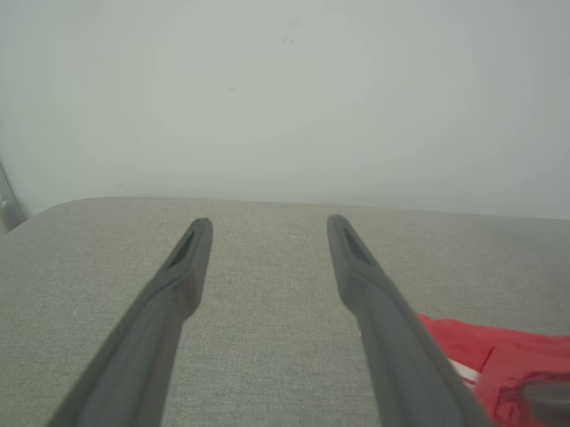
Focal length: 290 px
How far away does the point at 309,21 sit from the point where this was shot? (in cm)

From where the picture was taken, the point at 309,21 is about 52.0 centimeters away.

If I'm looking through this camera, how far away is the point at 365,283? (in cm)

The depth of the point at 365,283 is 7.4 centimeters.

Between the point at 16,335 and the point at 237,171, which is at greater depth?

Between the point at 237,171 and the point at 16,335, the one that lies farther from the camera is the point at 237,171.

Which is farther from the spot the photo was taken from, the point at 524,126 or the point at 455,29?

Comparing how far the point at 524,126 and the point at 455,29 are from the camera, the farther is the point at 524,126.

Estimate the distance from the camera to the point at 72,326. (in cm)

The camera sees the point at 72,326 at a depth of 26.2 centimeters.

how far is the point at 309,21 from the point at 365,283 in real life
(in cm)

Between the point at 365,283 and the point at 309,21, the distance is 58.2 centimeters.

